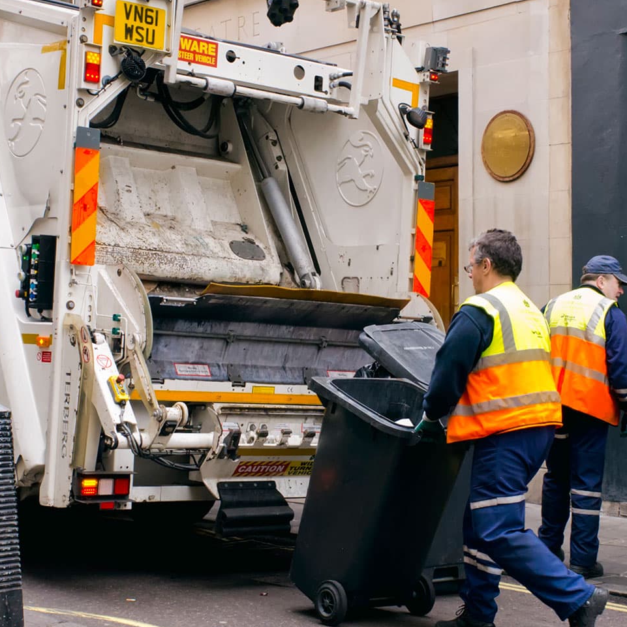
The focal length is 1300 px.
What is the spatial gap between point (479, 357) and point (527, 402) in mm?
272

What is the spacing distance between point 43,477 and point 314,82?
2.70 m

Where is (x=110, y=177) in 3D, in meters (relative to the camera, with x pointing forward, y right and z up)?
(7.54, -1.16, 0.78)

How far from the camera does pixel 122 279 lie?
6525mm

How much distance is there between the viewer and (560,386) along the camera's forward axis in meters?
6.84

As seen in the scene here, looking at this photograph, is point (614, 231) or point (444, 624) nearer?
point (444, 624)

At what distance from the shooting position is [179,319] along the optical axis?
22.5 ft

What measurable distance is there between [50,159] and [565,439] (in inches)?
121

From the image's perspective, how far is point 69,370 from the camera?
636 cm

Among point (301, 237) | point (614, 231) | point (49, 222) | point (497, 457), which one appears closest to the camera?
point (497, 457)

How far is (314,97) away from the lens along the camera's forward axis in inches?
294

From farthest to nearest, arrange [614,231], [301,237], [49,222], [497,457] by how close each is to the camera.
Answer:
[614,231], [301,237], [49,222], [497,457]

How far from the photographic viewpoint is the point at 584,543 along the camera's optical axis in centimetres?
687

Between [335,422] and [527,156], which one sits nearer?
[335,422]

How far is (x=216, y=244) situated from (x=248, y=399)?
1.32 meters

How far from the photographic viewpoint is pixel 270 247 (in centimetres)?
795

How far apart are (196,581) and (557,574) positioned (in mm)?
2409

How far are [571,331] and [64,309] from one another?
2.63 m

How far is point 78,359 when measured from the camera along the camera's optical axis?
6313 mm

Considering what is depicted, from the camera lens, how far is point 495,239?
5.59m

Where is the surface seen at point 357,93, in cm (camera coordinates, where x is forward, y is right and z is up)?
(758, 25, 127)

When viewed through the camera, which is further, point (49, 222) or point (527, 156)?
point (527, 156)

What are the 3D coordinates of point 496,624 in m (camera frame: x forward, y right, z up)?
(5.98, 0.85, -1.44)
